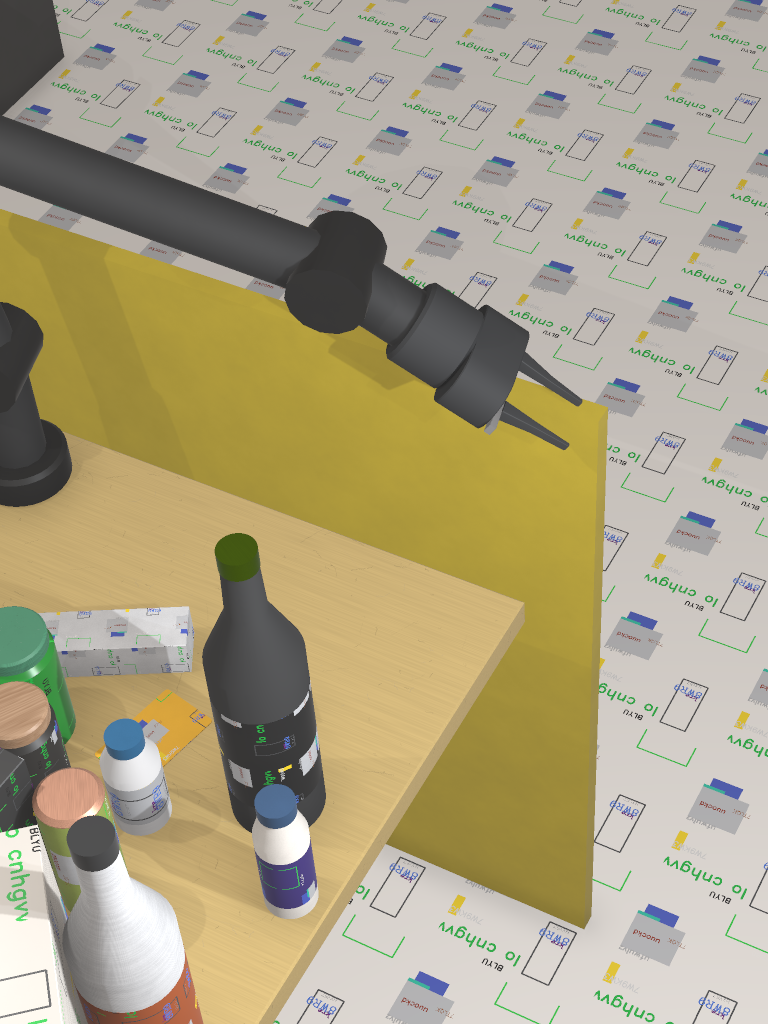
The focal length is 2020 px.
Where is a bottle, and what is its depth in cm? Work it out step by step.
Position in the image: (284, 853)
Edge pixels: (256, 856), (311, 846)
Apparent size = sqrt((311 - 256)^2 + (856 - 846)^2) = 56 px
Real size ≈ 4.1 cm
Depth = focal length * real size / apparent size = 2020 * 4.1 / 56 = 147.9 cm
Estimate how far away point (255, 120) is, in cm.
341.7
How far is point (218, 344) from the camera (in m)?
1.909
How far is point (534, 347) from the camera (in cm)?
299.8
